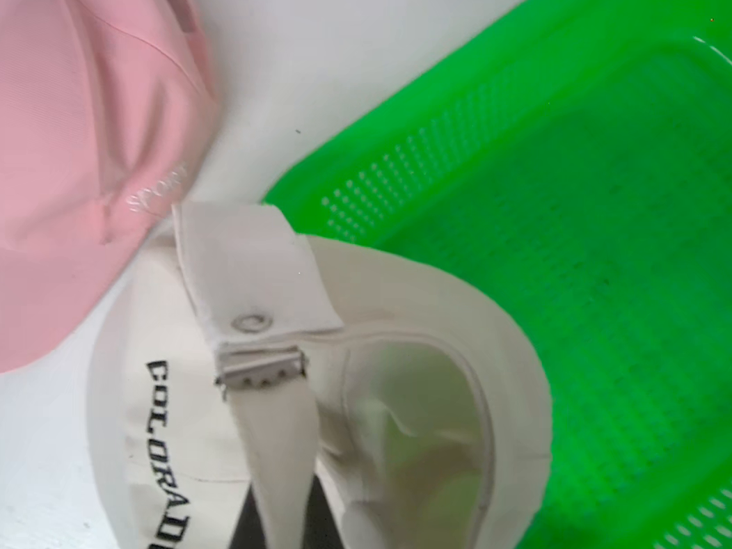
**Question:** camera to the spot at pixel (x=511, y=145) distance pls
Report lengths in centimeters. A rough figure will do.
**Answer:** 32 centimeters

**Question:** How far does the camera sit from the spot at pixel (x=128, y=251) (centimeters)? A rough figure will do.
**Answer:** 29 centimeters

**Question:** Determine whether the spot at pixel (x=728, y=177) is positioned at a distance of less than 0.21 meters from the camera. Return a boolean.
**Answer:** false

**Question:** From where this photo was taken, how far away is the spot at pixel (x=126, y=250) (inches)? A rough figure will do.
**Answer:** 11 inches

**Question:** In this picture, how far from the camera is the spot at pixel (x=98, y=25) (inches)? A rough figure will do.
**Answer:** 9 inches

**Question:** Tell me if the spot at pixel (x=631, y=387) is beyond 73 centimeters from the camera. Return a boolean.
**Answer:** false

